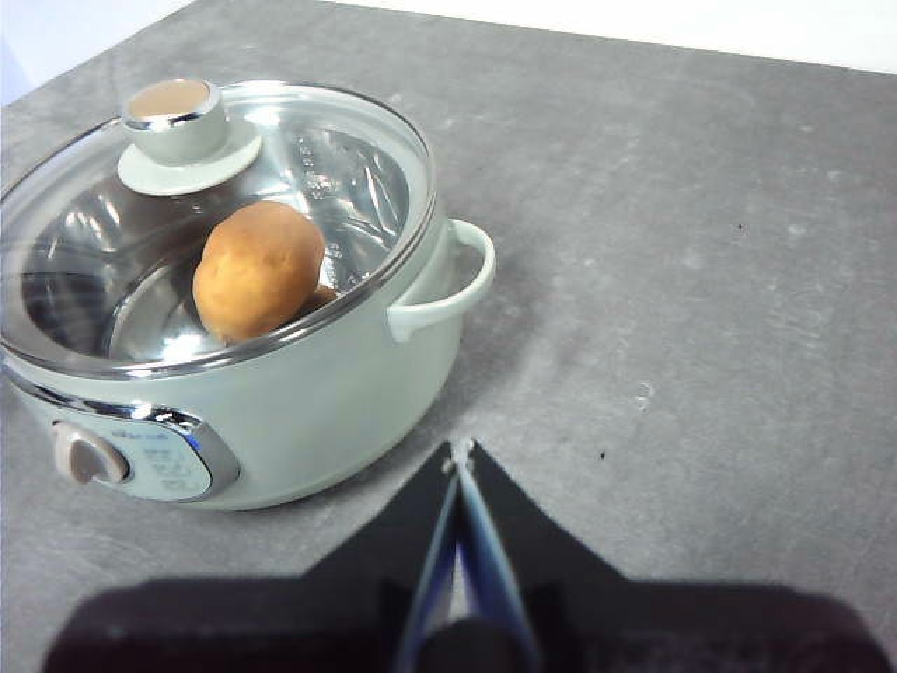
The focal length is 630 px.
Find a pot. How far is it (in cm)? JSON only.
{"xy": [160, 412], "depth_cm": 27.2}
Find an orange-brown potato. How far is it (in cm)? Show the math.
Position in the image: (262, 255)
Endpoints: (203, 322), (306, 219)
Apparent size = sqrt((306 - 203)^2 + (322 - 219)^2) = 146 px
Real size ≈ 8.6 cm
Distance = focal length * real size / apparent size = 630 * 8.6 / 146 = 37.1 cm
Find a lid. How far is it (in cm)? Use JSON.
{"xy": [101, 255], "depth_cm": 38.7}
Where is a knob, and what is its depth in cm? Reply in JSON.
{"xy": [86, 456], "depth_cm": 28.6}
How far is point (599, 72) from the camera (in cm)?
67.3
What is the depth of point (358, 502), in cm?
36.4
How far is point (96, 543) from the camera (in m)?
0.36
